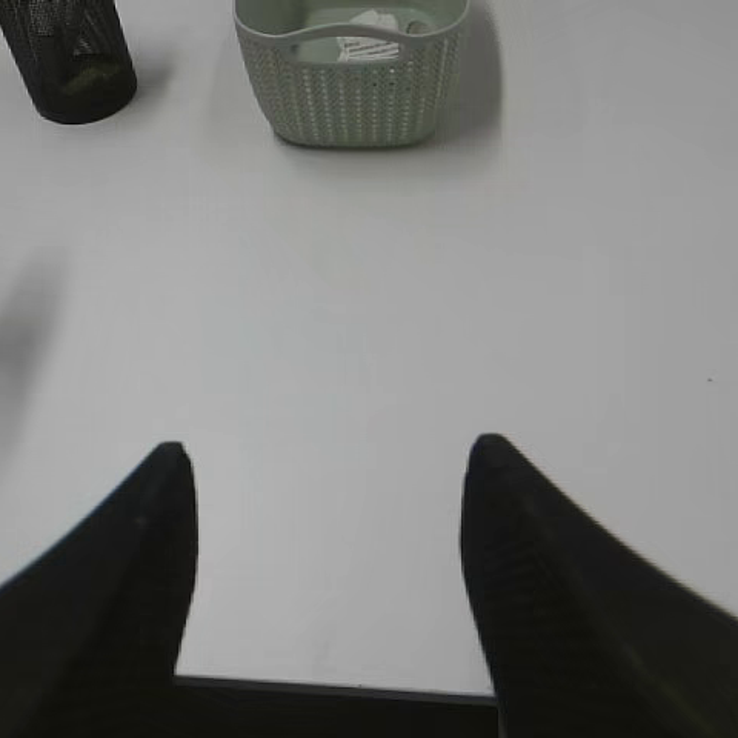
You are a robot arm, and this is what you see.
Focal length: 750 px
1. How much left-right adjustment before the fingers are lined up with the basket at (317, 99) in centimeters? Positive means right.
-0.2
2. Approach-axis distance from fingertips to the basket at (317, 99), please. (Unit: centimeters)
40.3
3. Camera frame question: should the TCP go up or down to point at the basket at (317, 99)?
up
